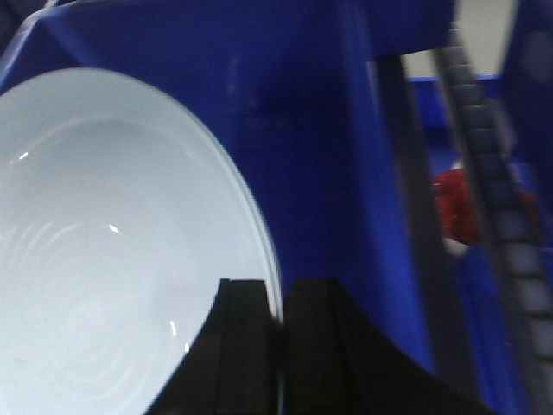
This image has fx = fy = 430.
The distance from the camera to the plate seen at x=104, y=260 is 155 mm.
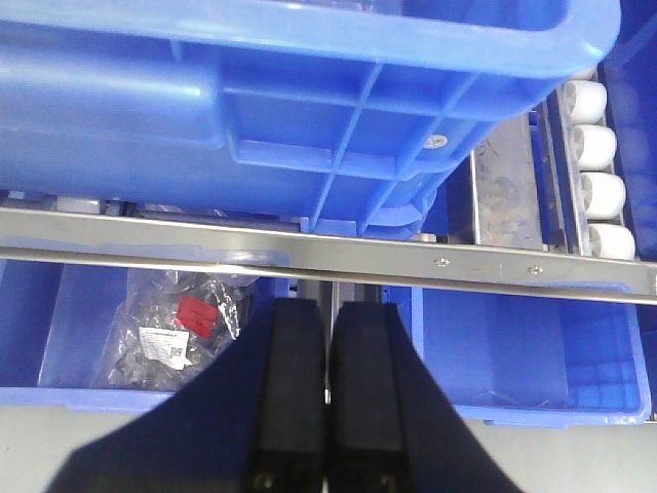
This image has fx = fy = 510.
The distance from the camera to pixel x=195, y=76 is 141 mm.
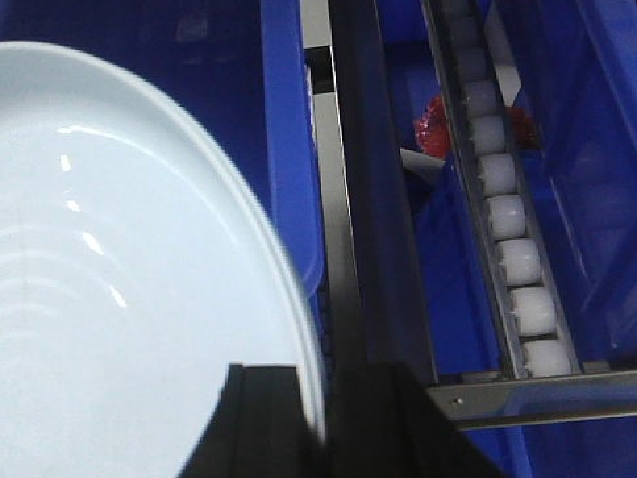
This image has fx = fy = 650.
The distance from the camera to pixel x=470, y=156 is 483 mm.
